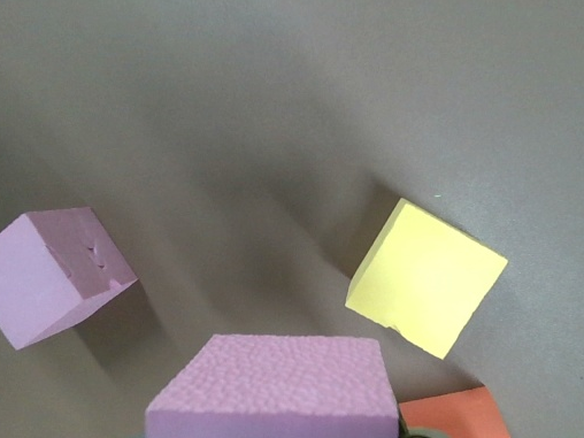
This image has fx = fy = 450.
Is there an orange-red cube in this image? True or false? true
Point to a pale pink foam cube, then give the depth in mm. (274, 428), 106 mm
